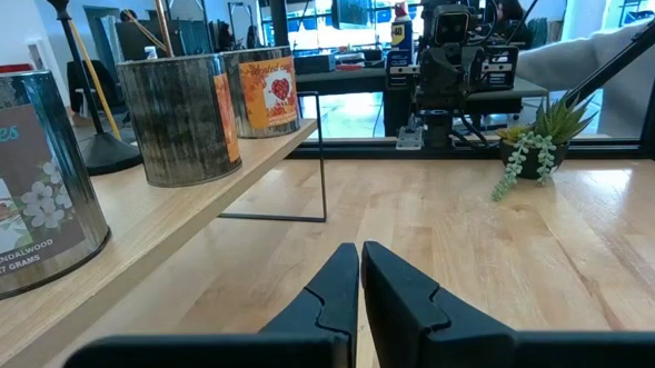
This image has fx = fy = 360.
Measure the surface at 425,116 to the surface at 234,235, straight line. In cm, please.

44.7

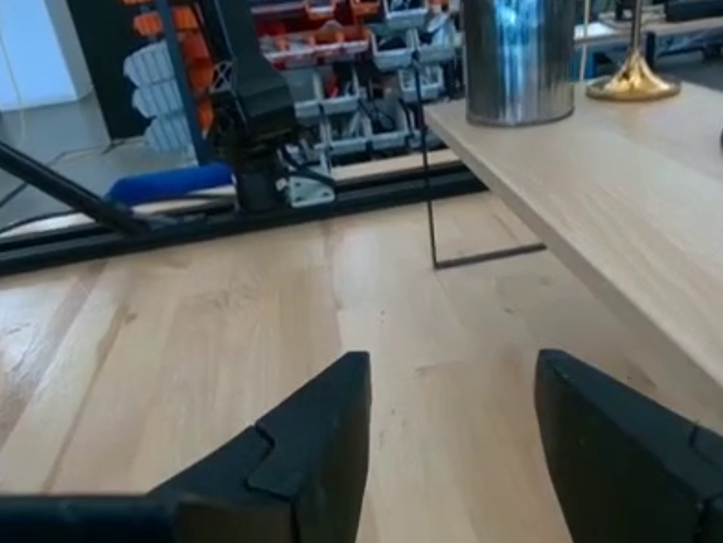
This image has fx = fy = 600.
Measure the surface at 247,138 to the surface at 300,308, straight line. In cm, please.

22.1

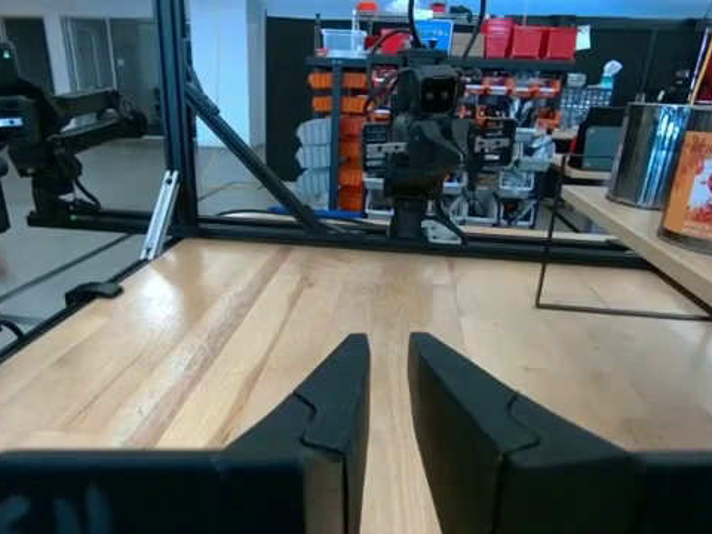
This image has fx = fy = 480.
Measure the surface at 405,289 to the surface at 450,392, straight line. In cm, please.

54.6

